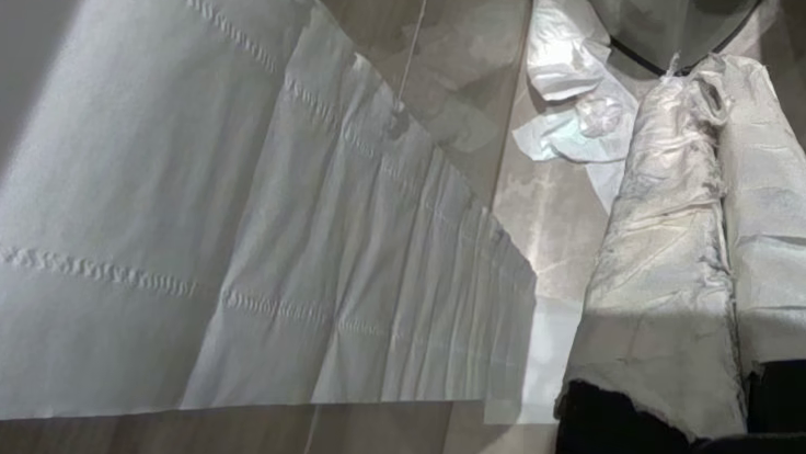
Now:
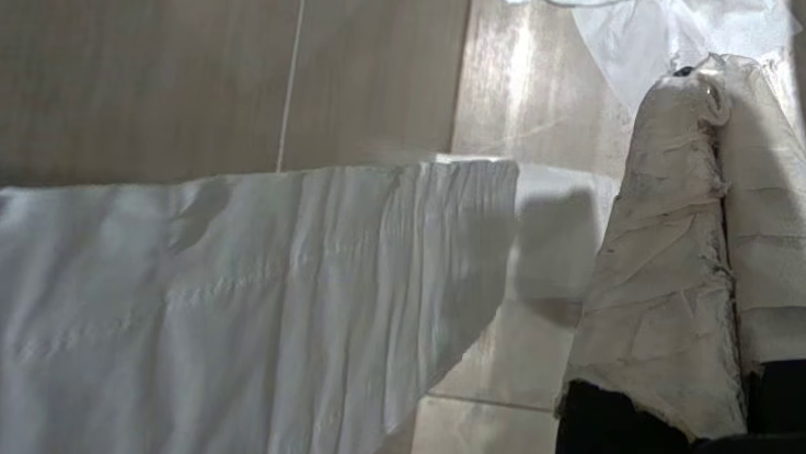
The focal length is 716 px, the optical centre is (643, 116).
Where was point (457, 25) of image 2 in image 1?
[489, 179]
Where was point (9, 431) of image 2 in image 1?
[337, 178]
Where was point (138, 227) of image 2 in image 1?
[384, 116]
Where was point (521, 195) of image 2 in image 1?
[539, 322]
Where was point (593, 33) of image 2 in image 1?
[602, 184]
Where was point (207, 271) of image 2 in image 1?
[397, 169]
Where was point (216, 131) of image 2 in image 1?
hidden
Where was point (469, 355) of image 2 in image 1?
out of view
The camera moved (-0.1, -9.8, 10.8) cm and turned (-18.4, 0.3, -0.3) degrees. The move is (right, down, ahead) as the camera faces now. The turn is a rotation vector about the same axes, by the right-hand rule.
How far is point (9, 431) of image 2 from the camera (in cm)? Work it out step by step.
Same point in image 1: (337, 178)
Lens distortion: too large to triangulate
Depth ≈ 10.4 cm
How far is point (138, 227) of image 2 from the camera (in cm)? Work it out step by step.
Same point in image 1: (384, 116)
Lens distortion: too large to triangulate
Depth ≈ 12.6 cm
